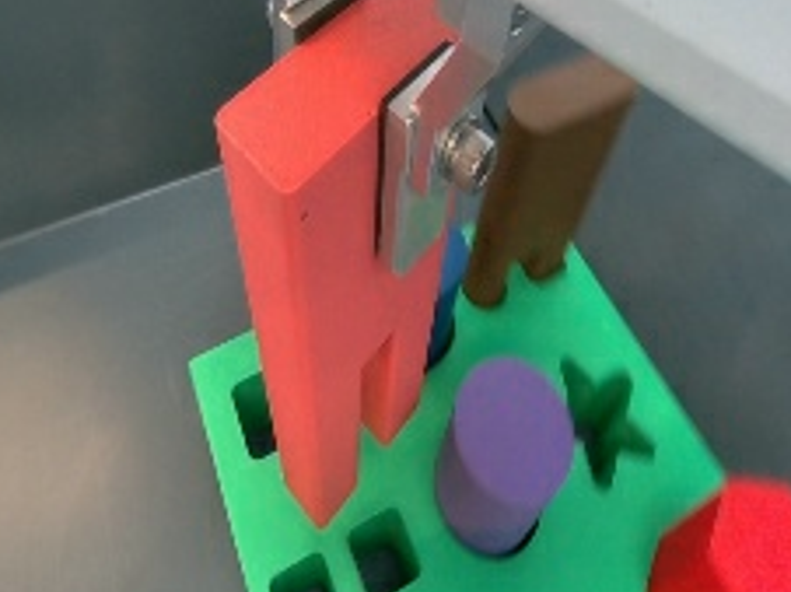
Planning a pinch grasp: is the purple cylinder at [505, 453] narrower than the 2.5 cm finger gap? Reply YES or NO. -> NO
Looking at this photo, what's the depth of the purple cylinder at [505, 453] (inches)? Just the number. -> 8.7
